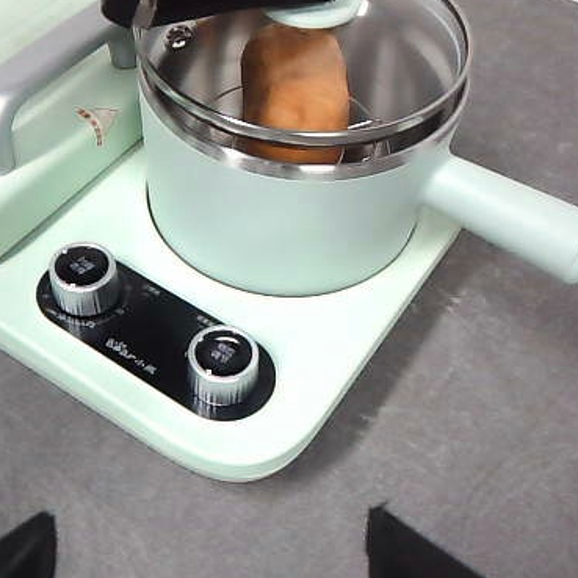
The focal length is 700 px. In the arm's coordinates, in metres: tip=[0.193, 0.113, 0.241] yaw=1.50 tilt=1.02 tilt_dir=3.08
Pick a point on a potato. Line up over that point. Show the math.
Potato: at (292, 85)
Where the gripper would land: below the image
Error right in the image ~ 0.035 m
Error up in the image ~ 0.252 m
Image right, in the arm's axes = (cos(yaw), sin(yaw)) = (cos(1.50), sin(1.50)) = (0.071, 0.997)
Image up, in the arm's axes = (-sin(yaw), cos(yaw)) = (-0.997, 0.071)
Move = error right * image right + error up * image up = 0.035 * (0.071, 0.997) + 0.252 * (-0.997, 0.071) = (-0.249, 0.053) m
Target = tip + move = (0.193, 0.113) + (-0.249, 0.053) = (-0.056, 0.166) m
Length of the move = sqrt((-0.249)**2 + 0.053**2) = 0.255 m
Lined up to begin with (within 0.02 m)? 0.255 >= 0.02, so no
